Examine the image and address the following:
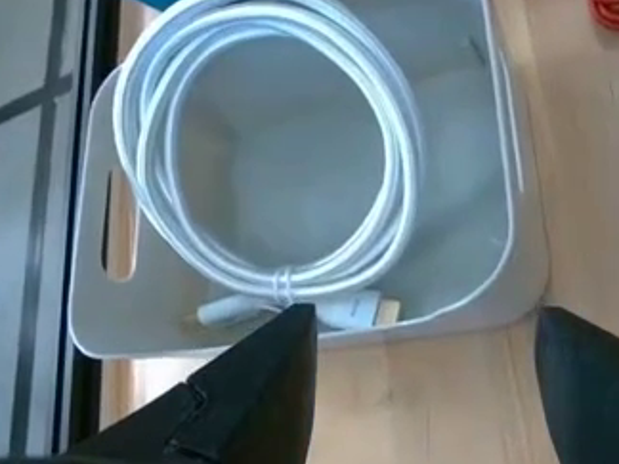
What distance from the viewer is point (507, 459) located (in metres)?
0.243

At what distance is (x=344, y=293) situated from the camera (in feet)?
0.931

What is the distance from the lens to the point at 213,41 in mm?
274

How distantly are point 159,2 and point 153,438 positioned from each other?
0.380 m

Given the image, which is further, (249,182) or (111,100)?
(249,182)

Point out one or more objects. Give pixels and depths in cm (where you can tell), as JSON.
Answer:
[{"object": "white bin", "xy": [509, 251], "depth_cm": 18.2}, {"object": "coiled white cable", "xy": [274, 98]}]

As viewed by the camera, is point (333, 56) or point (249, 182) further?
point (249, 182)

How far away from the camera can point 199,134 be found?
31.6cm

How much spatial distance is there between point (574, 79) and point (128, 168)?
21.0 centimetres

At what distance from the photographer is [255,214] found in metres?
0.342

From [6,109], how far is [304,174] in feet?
7.509

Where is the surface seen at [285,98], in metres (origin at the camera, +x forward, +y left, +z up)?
(0.326, 0.011, 0.069)

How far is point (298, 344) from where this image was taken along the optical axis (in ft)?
0.290

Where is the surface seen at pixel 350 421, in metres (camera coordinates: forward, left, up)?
(0.288, -0.020, -0.088)

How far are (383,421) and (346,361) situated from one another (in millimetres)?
34

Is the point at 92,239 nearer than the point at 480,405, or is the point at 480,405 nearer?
the point at 480,405

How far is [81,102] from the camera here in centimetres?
43.7

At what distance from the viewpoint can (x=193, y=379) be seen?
0.078 meters
